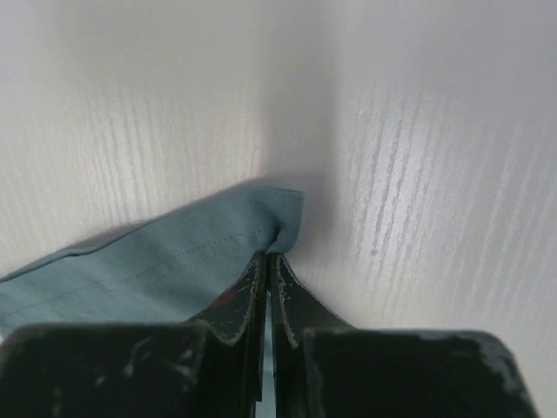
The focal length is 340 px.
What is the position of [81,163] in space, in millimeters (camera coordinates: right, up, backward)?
(-82, 20, -141)

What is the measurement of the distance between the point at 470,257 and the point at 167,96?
0.135 metres

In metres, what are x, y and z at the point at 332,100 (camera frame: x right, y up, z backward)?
(0.019, 0.039, -0.120)

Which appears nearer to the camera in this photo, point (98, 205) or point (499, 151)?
point (499, 151)

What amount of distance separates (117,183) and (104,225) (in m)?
0.023

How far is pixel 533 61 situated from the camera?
10.9 centimetres

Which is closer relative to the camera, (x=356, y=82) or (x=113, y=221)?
(x=356, y=82)

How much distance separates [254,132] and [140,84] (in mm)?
46

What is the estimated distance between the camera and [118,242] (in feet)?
0.493

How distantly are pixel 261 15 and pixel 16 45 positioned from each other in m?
0.092

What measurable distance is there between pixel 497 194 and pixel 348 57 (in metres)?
0.076

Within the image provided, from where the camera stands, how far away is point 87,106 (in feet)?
0.428

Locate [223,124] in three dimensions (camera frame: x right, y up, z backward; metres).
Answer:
(-0.021, 0.033, -0.128)

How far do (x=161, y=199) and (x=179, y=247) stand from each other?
0.073 feet

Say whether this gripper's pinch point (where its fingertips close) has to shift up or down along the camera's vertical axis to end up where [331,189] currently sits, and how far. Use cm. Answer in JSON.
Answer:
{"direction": "up", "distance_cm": 2.9}

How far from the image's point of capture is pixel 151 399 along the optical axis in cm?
2.9

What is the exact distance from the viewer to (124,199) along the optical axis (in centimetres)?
14.5

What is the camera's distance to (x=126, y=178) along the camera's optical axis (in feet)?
0.463

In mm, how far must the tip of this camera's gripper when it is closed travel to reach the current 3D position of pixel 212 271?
26

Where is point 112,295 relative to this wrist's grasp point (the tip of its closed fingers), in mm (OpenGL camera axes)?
(-76, -20, -13)

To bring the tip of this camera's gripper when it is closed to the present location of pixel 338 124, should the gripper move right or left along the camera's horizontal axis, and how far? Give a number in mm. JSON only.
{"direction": "right", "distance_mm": 25}

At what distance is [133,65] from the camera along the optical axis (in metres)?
0.123

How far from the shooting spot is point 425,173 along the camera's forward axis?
12.7 cm

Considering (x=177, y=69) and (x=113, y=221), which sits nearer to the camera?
(x=177, y=69)

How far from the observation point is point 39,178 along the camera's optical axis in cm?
14.5
